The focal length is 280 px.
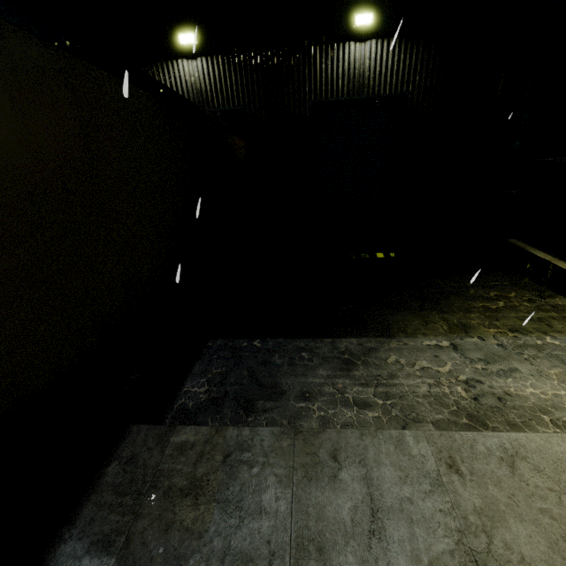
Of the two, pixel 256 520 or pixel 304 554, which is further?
pixel 256 520

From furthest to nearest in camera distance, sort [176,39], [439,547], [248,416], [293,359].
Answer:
[176,39]
[293,359]
[248,416]
[439,547]

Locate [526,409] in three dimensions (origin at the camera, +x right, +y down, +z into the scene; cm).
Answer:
(303, 158, 352)

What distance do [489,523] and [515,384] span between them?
2.52 m

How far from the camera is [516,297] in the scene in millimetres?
6230

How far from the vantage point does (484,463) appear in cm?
246

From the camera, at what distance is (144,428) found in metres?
2.99

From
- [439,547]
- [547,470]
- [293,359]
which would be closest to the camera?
[439,547]

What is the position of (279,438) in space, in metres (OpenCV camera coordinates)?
(-0.03, 1.53, 2.80)

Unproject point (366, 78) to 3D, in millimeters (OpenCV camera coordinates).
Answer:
(2499, -6121, 8461)

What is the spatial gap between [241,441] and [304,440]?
62 cm

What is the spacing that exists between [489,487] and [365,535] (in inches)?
43.7

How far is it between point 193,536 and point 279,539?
65 cm

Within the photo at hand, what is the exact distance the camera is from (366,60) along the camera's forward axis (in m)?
8.27

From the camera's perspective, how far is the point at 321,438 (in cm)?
277

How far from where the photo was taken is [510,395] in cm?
373

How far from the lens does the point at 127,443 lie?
112 inches

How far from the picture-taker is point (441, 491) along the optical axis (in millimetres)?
2293

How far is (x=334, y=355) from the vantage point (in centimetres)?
474

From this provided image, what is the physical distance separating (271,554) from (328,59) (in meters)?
10.7

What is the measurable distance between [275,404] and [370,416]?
1229 mm

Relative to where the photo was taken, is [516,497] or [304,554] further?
[516,497]

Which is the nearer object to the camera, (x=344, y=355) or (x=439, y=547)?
(x=439, y=547)
